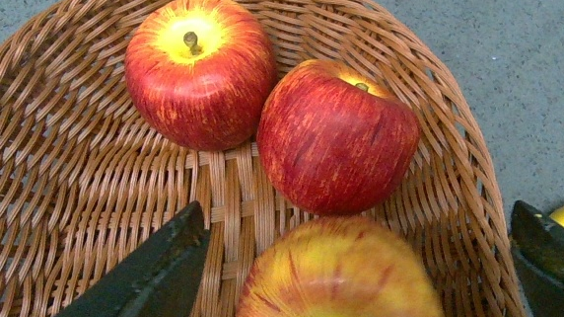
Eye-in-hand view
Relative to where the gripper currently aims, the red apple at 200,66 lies 57 mm to the left and 7 mm up.
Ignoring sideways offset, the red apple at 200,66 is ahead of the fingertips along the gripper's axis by 80 mm.
